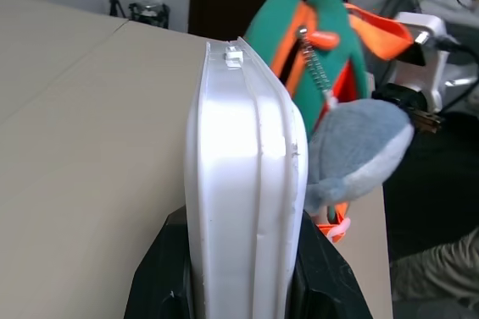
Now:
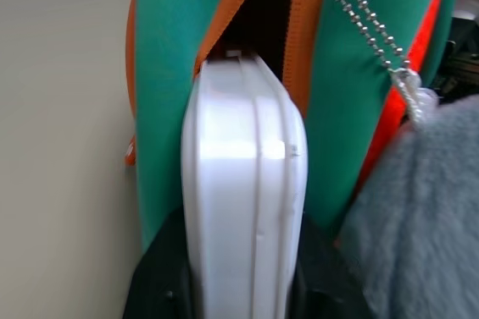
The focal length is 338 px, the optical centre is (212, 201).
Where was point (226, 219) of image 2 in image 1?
moved
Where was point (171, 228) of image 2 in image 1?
on the gripper
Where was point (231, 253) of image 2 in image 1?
moved
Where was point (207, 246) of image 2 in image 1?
moved
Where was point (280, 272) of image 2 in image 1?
moved
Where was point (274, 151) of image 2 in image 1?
moved
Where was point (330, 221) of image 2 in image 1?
hidden
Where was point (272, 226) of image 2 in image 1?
moved
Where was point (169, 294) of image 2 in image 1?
on the gripper
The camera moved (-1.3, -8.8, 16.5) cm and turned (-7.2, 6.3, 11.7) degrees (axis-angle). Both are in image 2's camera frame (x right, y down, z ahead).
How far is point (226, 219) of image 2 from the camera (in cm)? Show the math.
Match in image 1: it moved, so can't triangulate
Depth ≈ 8.0 cm
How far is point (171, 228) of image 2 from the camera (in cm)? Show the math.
Match in image 1: it moves with the camera, so can't triangulate
Depth ≈ 10.0 cm
